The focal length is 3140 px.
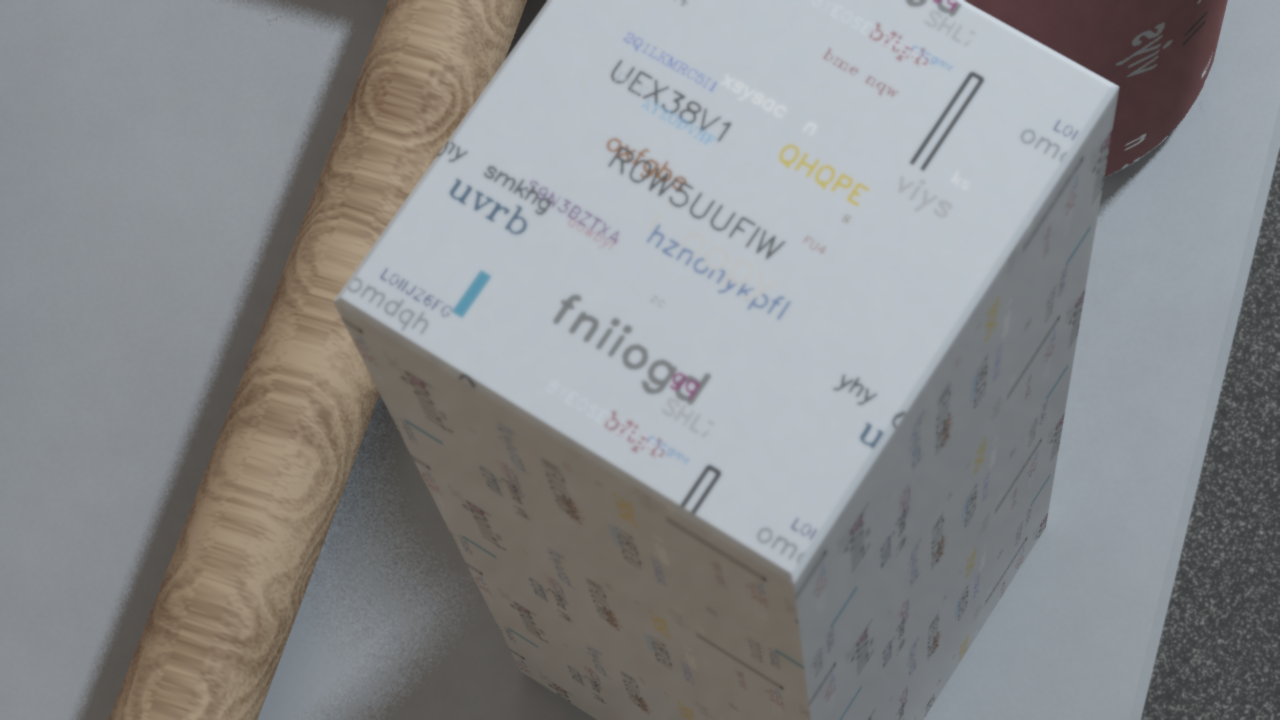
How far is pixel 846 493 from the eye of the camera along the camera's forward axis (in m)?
0.366

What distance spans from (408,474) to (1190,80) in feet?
0.527

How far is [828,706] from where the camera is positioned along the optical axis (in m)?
0.443

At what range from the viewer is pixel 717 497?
0.366 metres

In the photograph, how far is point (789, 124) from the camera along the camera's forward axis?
381 mm

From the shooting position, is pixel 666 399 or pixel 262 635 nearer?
pixel 666 399

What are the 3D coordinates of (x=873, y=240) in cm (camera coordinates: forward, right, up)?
(37.5, 2.8, 1.4)

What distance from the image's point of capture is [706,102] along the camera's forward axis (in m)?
0.382

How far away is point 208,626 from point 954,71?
0.219 m

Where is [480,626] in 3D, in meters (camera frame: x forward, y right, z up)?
(0.572, -0.029, -0.049)

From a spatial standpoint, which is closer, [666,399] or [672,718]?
[666,399]

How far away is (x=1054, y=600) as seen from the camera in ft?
1.854

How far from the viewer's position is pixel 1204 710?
1.438m

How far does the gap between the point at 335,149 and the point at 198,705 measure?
10.7 cm

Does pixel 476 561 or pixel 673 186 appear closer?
pixel 673 186

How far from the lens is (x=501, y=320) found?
14.79 inches

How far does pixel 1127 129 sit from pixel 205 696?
19.3cm
